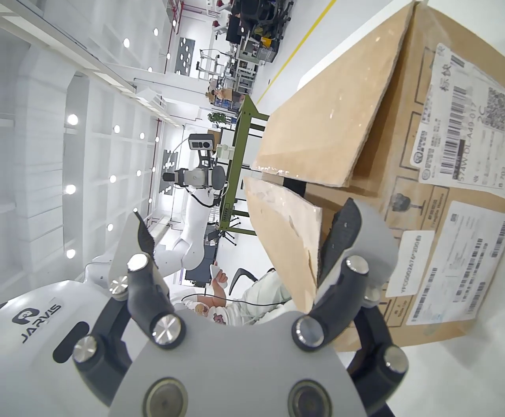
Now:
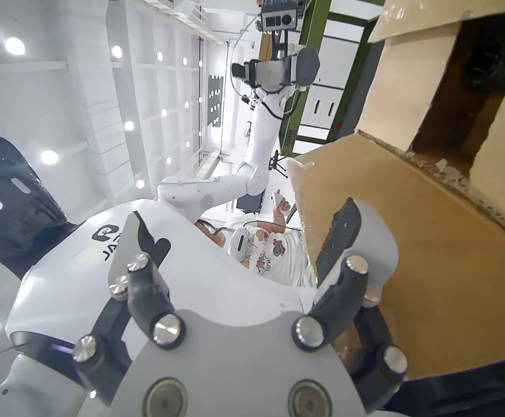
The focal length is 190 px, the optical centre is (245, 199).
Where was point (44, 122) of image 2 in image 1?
out of view
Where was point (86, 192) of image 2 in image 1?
[0, 261]
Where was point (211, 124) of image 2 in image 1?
[163, 192]
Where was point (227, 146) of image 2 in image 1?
[178, 213]
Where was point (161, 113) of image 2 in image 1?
[109, 179]
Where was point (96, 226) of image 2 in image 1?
[17, 308]
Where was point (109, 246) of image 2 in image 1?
[28, 329]
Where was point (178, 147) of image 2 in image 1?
[123, 213]
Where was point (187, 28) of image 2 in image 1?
[148, 110]
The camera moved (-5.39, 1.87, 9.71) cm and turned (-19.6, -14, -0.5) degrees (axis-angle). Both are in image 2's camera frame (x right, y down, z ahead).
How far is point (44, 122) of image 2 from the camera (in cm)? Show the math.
Match in image 1: out of view, so can't triangulate
Depth: about 277.3 cm
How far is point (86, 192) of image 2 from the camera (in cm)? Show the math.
Match in image 1: (0, 261)
Lens distortion: too large to triangulate
Depth: about 382.5 cm
